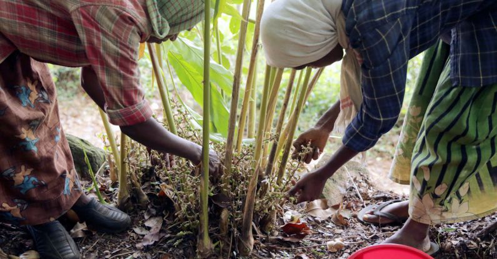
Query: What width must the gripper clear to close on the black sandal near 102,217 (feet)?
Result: roughly 0.3ft
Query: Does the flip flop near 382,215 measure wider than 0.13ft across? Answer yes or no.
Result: yes
